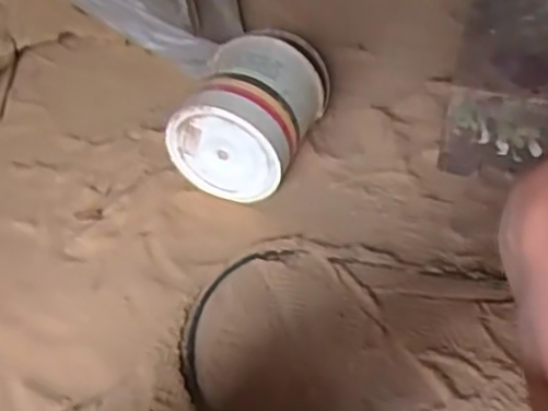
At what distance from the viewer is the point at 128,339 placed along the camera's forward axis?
87.0 cm

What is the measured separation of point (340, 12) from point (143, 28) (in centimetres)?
39.9

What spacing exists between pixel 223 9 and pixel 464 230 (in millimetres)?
606

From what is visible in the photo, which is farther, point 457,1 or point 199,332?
point 457,1

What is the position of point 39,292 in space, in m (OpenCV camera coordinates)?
(-0.304, 0.113, 0.921)

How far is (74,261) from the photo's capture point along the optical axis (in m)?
0.96

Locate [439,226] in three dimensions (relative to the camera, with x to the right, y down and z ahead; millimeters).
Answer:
(239, 31, 1026)

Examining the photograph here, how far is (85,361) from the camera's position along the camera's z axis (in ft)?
2.78

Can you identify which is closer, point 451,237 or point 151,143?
point 451,237

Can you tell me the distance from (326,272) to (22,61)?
67.2 cm

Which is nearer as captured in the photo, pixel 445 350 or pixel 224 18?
pixel 445 350

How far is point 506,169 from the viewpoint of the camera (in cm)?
109.2

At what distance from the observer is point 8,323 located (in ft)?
2.87

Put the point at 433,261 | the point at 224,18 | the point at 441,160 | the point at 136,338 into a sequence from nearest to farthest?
1. the point at 136,338
2. the point at 433,261
3. the point at 441,160
4. the point at 224,18

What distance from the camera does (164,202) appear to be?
3.403 ft

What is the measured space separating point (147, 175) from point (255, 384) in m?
0.39

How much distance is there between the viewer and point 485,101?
1.00 metres

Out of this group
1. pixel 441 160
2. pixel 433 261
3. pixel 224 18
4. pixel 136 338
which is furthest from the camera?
pixel 224 18

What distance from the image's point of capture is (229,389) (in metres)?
0.82

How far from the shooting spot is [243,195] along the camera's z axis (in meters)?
1.04

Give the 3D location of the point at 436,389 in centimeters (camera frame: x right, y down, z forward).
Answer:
(19.1, 21.6, 82.8)

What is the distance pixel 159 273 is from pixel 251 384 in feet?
0.67

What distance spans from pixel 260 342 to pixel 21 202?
16.76 inches
